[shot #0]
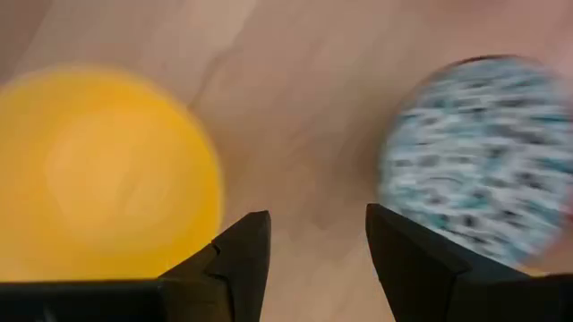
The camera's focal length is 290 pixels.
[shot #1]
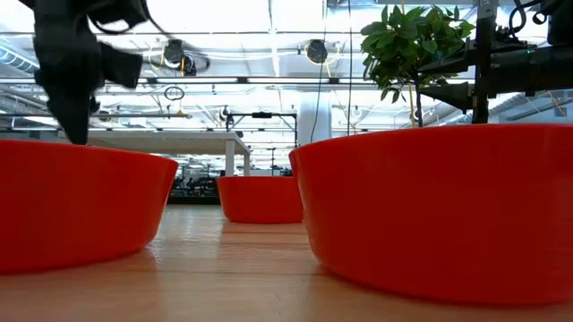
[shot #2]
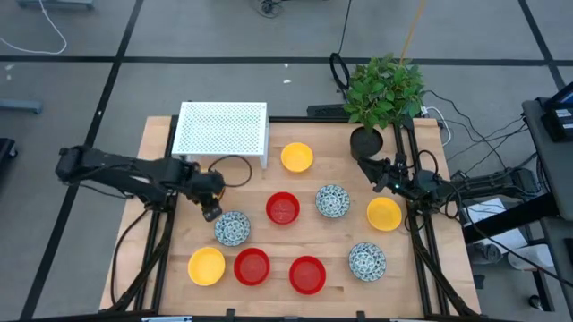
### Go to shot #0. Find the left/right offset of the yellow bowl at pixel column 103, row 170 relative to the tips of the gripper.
12.8 centimetres to the left

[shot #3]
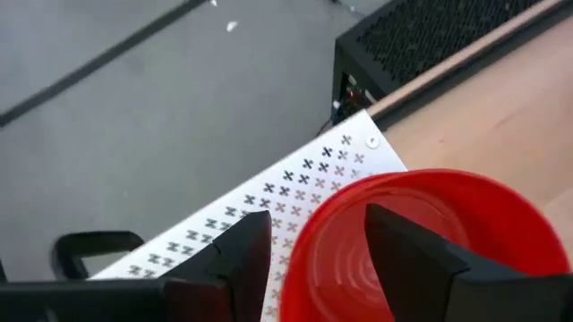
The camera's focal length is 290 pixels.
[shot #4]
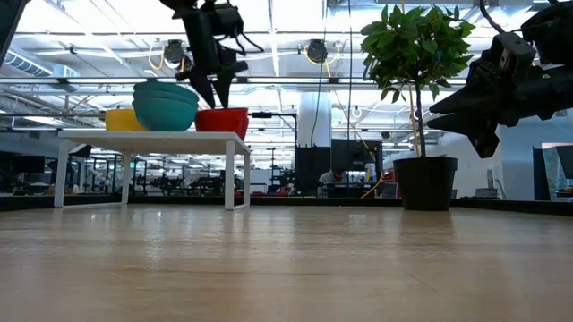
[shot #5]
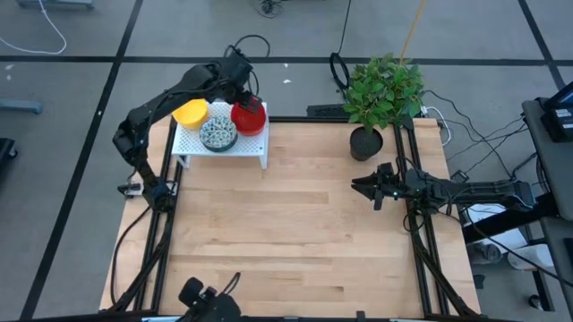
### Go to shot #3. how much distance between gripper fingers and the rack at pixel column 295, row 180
10.0 centimetres

